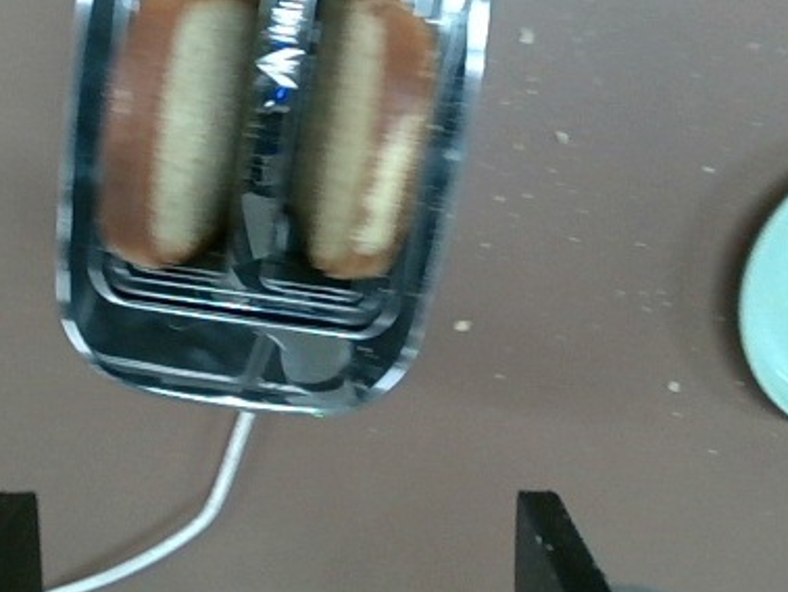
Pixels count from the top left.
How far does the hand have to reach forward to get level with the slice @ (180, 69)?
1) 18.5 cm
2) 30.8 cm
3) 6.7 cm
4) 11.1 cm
4
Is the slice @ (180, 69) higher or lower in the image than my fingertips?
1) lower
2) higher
2
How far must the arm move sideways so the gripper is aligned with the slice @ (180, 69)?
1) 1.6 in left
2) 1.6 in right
1
